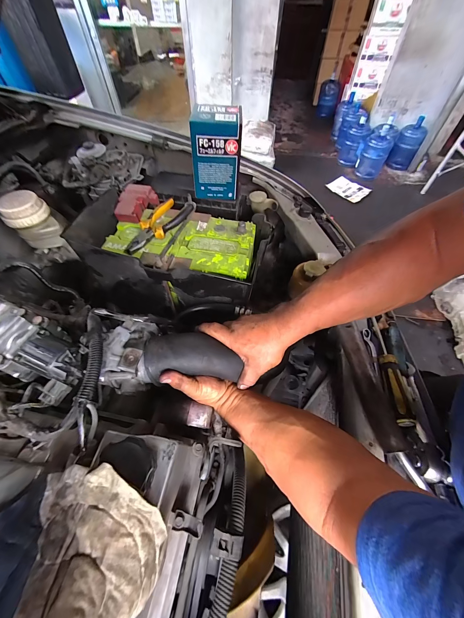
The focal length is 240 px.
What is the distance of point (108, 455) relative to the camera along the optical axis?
0.900 feet

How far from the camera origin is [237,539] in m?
0.283

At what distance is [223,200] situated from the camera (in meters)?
0.589

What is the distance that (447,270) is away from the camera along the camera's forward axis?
10.72 inches

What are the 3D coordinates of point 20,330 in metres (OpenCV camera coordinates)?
(-0.308, 0.031, 0.355)

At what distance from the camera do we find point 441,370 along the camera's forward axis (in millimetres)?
1594

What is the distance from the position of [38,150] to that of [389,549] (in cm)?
90.9

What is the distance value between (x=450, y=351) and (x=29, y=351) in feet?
7.259

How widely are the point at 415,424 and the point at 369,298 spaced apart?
19.8cm

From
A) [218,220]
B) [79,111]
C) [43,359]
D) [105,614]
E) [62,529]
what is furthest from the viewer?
[79,111]

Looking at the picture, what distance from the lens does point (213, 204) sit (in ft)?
1.979

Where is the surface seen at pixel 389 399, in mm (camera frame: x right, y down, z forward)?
(234, 135, 363)

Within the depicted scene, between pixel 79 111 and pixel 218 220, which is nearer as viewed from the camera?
pixel 218 220

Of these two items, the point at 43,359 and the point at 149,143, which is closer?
the point at 43,359

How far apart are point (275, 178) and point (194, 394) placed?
22.43 inches

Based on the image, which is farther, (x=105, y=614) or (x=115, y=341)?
(x=115, y=341)

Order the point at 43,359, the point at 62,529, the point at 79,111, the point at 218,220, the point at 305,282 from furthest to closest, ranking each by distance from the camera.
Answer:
1. the point at 79,111
2. the point at 218,220
3. the point at 305,282
4. the point at 43,359
5. the point at 62,529

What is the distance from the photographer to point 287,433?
0.303m

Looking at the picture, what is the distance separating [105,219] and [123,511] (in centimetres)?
49.1

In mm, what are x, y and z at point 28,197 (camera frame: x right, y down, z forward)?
(-401, -221, 481)

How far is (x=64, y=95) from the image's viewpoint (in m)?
1.198

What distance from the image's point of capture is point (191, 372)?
37.0 centimetres

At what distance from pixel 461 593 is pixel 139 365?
36.0 cm
